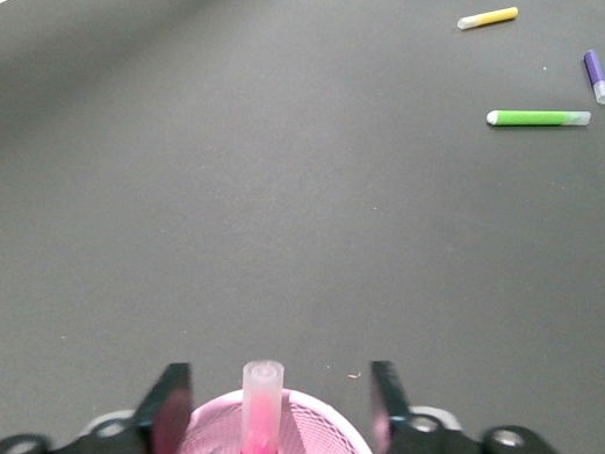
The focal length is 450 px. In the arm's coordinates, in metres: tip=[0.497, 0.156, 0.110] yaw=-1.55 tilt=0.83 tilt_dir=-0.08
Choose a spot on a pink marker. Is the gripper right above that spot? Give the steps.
Pink marker: pixel (258, 442)
Spot straight below the gripper: (279, 419)
Error right in the image: about -0.008 m
Error up in the image: about -0.008 m
Image right, in the arm's axes = (cos(yaw), sin(yaw)) = (cos(-1.55), sin(-1.55)) = (0.021, -1.000)
Image up, in the arm's axes = (-sin(yaw), cos(yaw)) = (1.000, 0.021)
Move = error right * image right + error up * image up = -0.008 * (0.021, -1.000) + (-0.008) * (1.000, 0.021) = (-0.008, 0.008) m
Target = tip + move = (0.497, 0.156) + (-0.008, 0.008) = (0.489, 0.164) m
Length of the move = sqrt((-0.008)^2 + 0.008^2) = 0.011 m
Lined up (within 0.02 m)? 0.011 < 0.02, so yes
